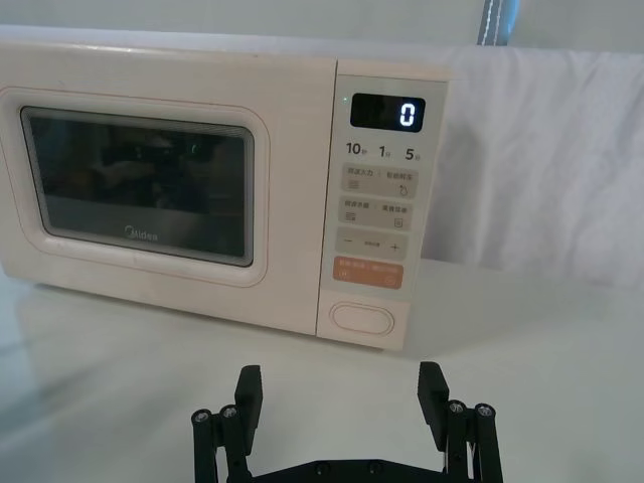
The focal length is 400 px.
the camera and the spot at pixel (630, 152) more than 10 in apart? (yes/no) yes
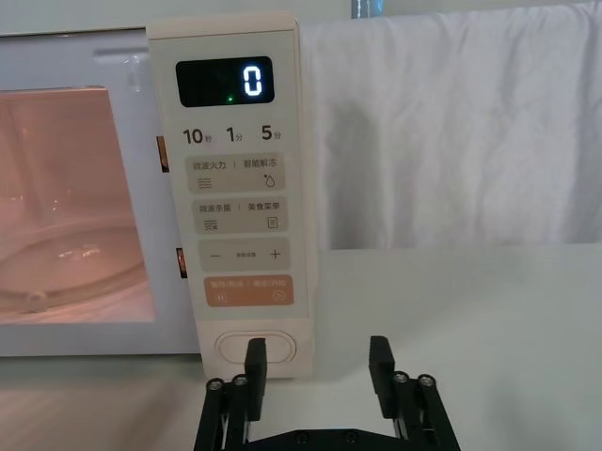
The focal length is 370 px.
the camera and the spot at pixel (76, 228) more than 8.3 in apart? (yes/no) yes
